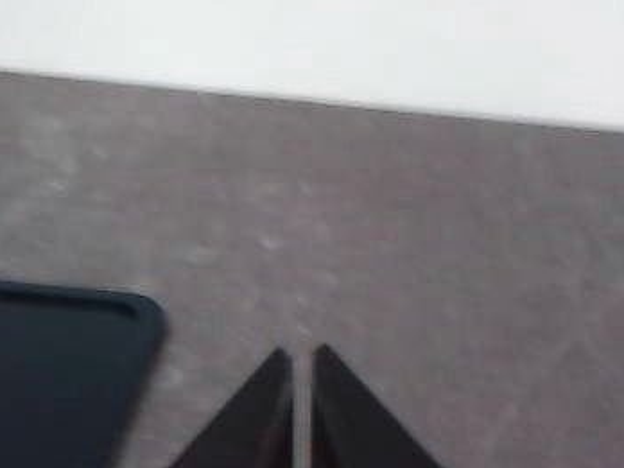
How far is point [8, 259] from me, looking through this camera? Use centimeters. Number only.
44.7
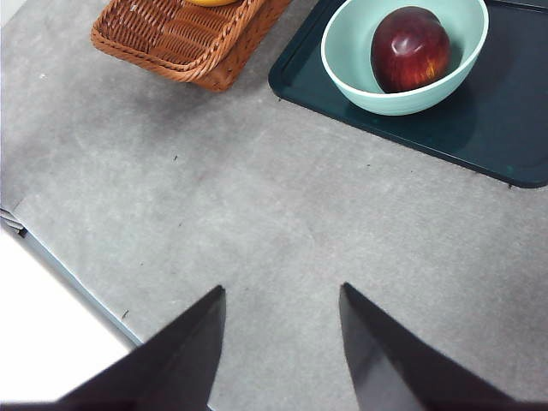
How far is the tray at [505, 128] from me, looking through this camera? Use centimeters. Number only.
29.5
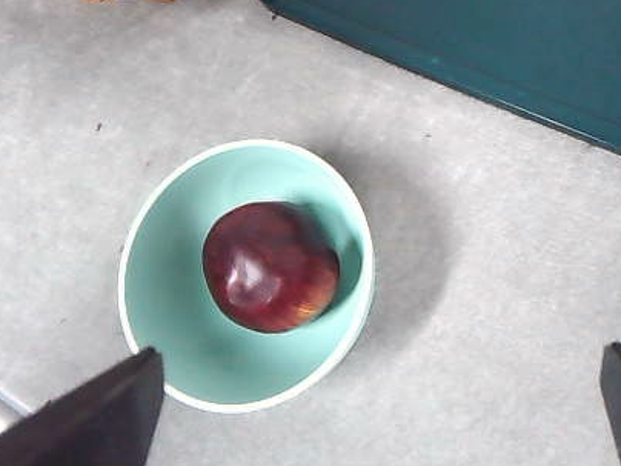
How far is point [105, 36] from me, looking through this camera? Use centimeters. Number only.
43.7
